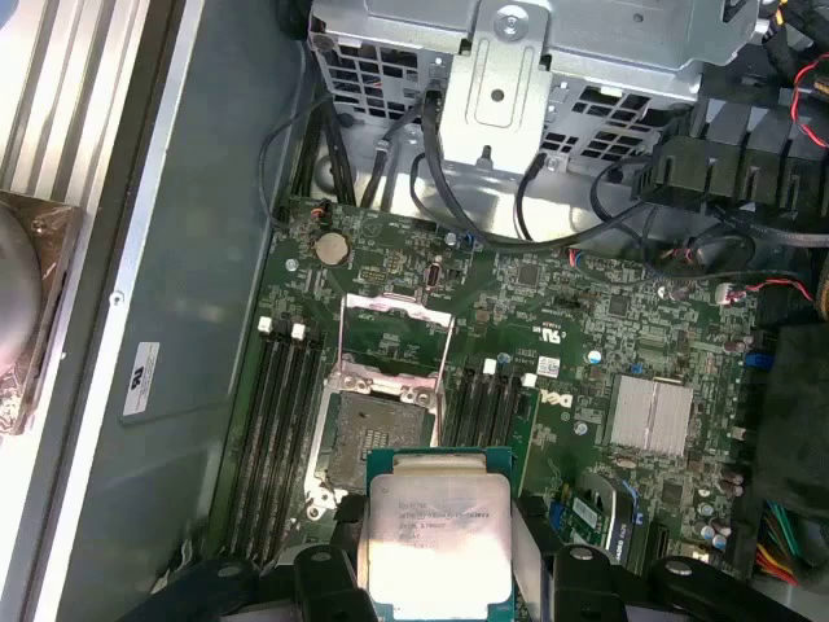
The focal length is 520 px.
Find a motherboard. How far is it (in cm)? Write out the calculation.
Pixel: (402, 336)
Edge pixels: (241, 373), (733, 464)
Span in pixels = √((733 - 241)² + (464 - 373)²) = 500 px
True span ≈ 30.5 cm
Distance = focal length × true span / span in pixels = 520 × 30.5 / 500 = 31.7 cm
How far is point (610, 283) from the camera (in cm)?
31.7
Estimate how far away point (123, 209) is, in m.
0.174
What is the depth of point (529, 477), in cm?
31.0
